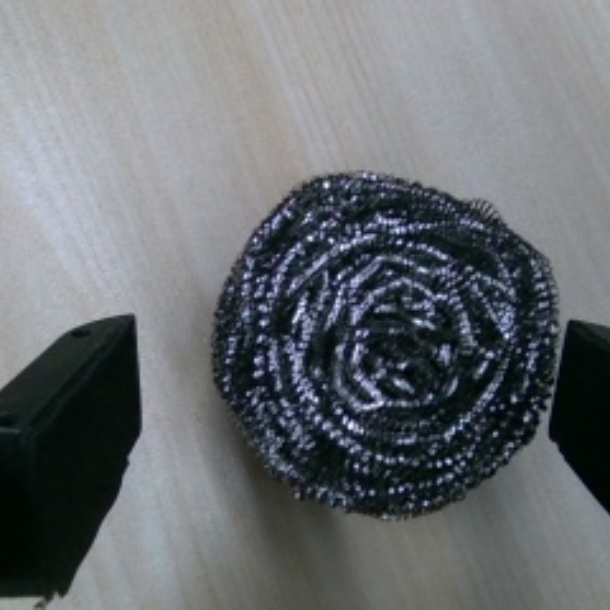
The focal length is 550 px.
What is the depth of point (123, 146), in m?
0.127
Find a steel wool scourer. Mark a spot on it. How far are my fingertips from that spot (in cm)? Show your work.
Where the fingertips would meet: pixel (335, 336), depth ≈ 11.2 cm
Steel wool scourer: pixel (387, 344), depth ≈ 8.6 cm
Forward = object depth - fingertip depth = 8.6 - 11.2 = -2.6 cm
Right of the fingertips ≈ 0.6 cm
Down from the fingertips ≈ 0.0 cm
Straight-line distance = sqrt(forward^2 + right^2 + down^2) = sqrt((-2.6)^2 + 0.6^2 + 0.0^2) = 2.7 cm
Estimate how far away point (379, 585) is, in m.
0.122
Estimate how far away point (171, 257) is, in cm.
12.6
